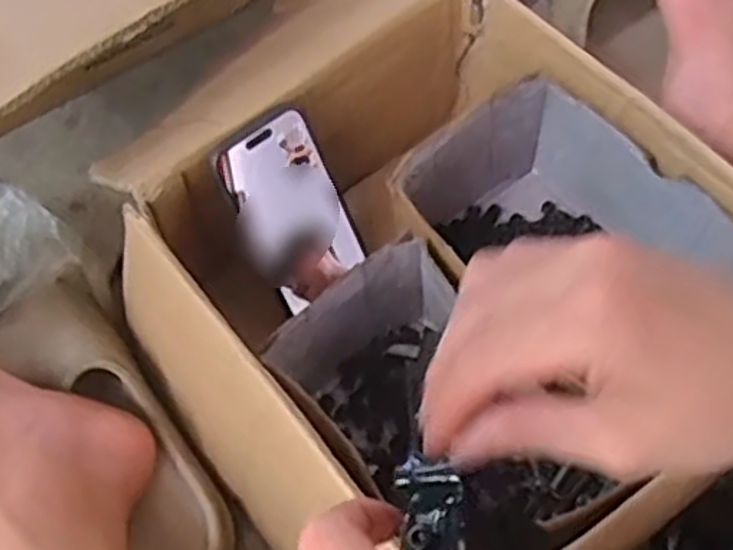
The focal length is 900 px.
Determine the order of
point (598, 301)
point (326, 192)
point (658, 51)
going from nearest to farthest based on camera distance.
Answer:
point (598, 301) < point (326, 192) < point (658, 51)

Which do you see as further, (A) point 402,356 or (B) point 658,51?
(B) point 658,51

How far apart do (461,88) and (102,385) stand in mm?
356

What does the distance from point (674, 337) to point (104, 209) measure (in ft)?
1.695

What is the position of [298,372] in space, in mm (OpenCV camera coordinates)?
(-41, 58, 537)

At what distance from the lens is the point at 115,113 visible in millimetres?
728

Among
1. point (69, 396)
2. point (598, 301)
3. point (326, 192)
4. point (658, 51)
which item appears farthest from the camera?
point (658, 51)

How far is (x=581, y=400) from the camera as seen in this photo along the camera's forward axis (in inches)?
12.14

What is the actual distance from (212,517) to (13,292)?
0.205 metres

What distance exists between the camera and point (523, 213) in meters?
0.663

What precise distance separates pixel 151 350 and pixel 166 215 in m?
0.091

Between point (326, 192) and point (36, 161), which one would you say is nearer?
point (326, 192)

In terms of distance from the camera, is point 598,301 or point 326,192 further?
point 326,192

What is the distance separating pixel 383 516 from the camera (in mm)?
325

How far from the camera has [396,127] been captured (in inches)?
27.29

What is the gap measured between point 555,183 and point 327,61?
0.195m

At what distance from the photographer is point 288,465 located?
467mm

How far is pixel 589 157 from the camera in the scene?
0.611m

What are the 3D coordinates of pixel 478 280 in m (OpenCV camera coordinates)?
(0.041, 0.002, 0.330)

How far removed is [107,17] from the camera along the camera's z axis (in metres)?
0.577

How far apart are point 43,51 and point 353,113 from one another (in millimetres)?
214

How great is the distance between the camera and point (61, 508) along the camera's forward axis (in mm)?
465

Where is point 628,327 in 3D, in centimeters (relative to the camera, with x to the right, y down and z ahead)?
(8.3, 1.7, 28.7)
